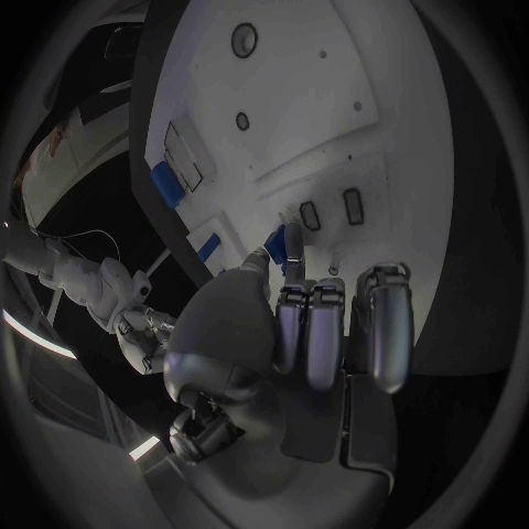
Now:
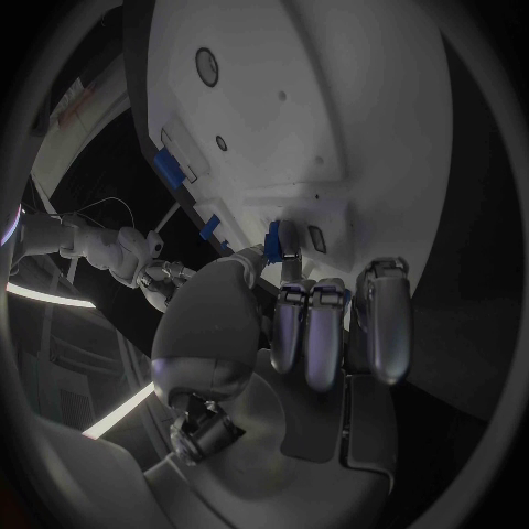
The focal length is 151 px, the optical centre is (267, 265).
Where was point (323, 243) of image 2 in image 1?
[361, 209]
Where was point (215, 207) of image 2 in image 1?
[217, 222]
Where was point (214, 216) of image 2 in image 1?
[213, 236]
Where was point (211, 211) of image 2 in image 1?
[210, 229]
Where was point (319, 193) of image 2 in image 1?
[351, 152]
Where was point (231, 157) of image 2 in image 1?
[253, 134]
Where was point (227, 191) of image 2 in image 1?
[234, 196]
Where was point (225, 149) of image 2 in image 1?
[246, 127]
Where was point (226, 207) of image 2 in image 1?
[228, 221]
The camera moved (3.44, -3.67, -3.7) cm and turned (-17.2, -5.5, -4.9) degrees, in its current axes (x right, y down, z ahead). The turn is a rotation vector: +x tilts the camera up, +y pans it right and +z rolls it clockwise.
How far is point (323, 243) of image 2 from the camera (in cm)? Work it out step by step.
Same point in image 1: (361, 209)
Lens distortion: too large to triangulate
Depth by eye ≈ 11.0 cm
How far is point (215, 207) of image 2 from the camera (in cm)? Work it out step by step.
Same point in image 1: (217, 222)
Lens distortion: too large to triangulate
Depth by eye ≈ 21.2 cm
